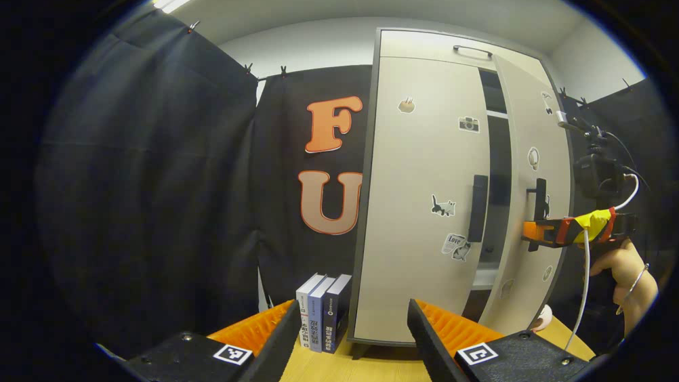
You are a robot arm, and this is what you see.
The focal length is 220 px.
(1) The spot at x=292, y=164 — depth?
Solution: 104.8 cm.
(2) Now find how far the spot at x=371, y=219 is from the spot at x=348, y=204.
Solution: 54.4 cm.
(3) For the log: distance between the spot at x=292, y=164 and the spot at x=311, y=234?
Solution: 39.9 cm.
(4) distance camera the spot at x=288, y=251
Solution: 106.4 cm.
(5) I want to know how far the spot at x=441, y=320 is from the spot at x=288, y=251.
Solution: 105.6 cm.
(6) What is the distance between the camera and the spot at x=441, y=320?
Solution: 9.6 cm.
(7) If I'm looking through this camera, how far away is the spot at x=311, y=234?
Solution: 103.2 cm.
